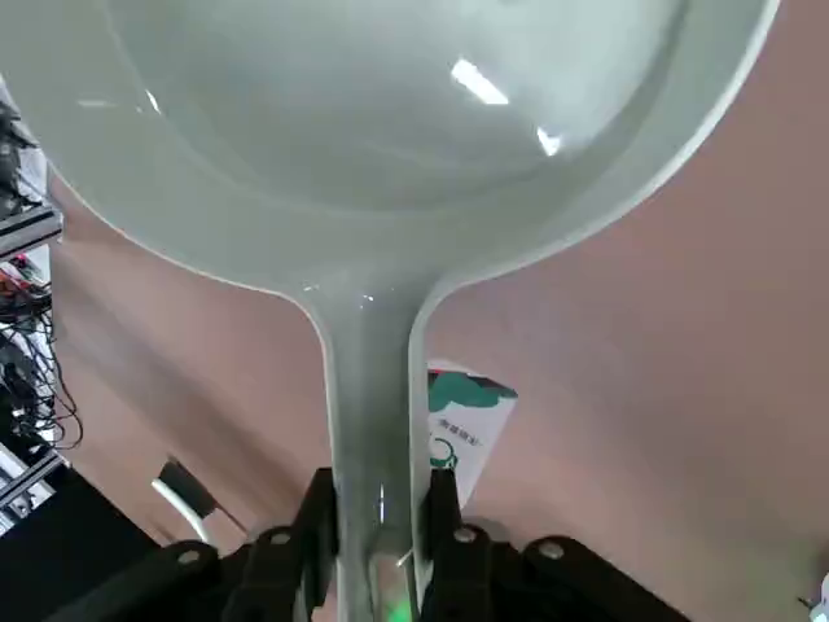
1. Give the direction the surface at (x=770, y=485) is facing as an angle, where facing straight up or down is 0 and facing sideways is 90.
0 degrees
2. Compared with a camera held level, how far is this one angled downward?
46 degrees
